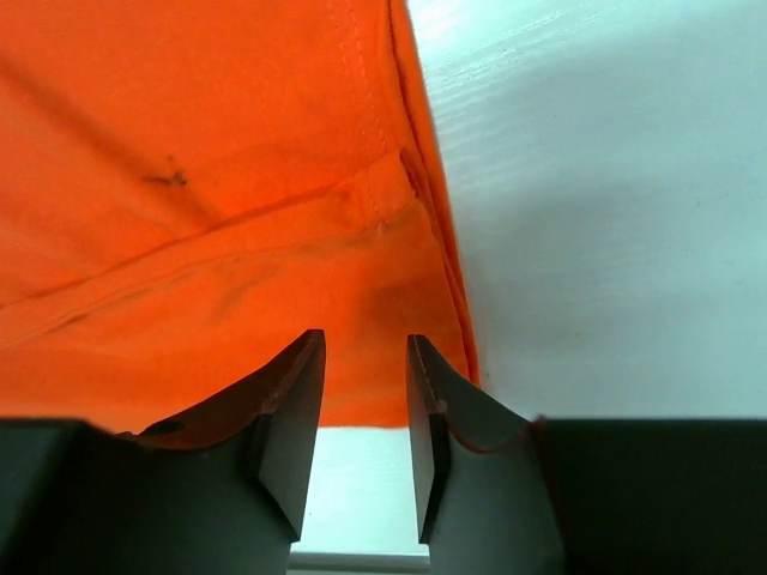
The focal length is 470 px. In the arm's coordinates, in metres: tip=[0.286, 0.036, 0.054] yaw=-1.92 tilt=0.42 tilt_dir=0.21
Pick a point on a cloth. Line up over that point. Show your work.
Cloth: pixel (222, 180)
Going straight down, the gripper lands at: (392, 285)
Offset right in the image ≈ -0.066 m
Offset up in the image ≈ 0.038 m
Image right, in the arm's axes = (cos(yaw), sin(yaw)) = (cos(-1.92), sin(-1.92)) = (-0.342, -0.940)
Image up, in the arm's axes = (-sin(yaw), cos(yaw)) = (0.940, -0.342)
Move = offset right × image right + offset up × image up = -0.066 × (-0.342, -0.940) + 0.038 × (0.940, -0.342) = (0.058, 0.049) m
Target = tip + move = (0.286, 0.036) + (0.058, 0.049) = (0.344, 0.085) m
Length of the move = √(0.058² + 0.049²) = 0.076 m
Lined up already (within 0.02 m)? 0.076 ≥ 0.02, so no
